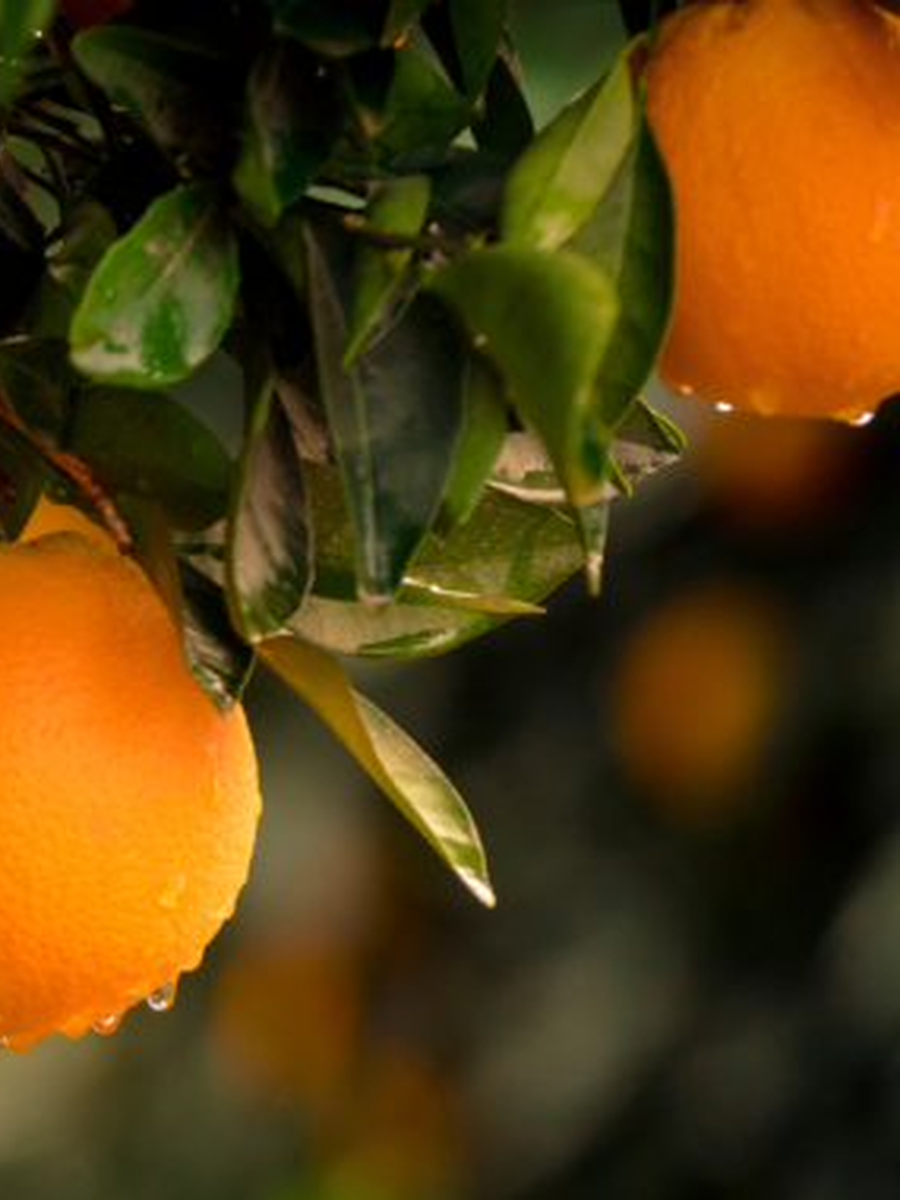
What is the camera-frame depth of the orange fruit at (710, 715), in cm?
279.3
